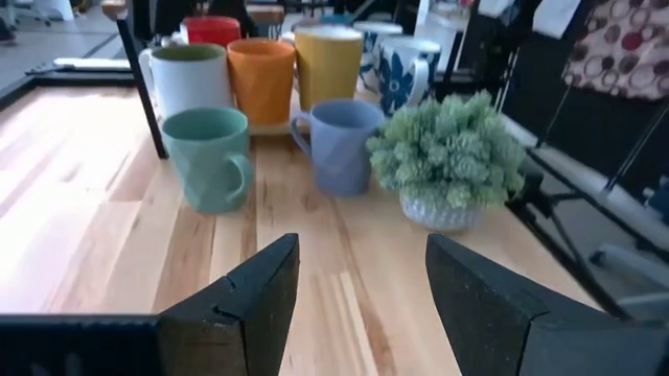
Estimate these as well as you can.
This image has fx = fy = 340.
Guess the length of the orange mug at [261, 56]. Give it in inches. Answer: 4.9 inches
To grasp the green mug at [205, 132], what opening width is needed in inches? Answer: 3.0 inches
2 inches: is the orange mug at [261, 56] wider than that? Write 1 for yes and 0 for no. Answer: 1
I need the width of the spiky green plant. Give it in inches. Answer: 5.6 inches
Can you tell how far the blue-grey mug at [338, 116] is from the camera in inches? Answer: 17.3 inches
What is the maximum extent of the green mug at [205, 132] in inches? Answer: 4.9 inches
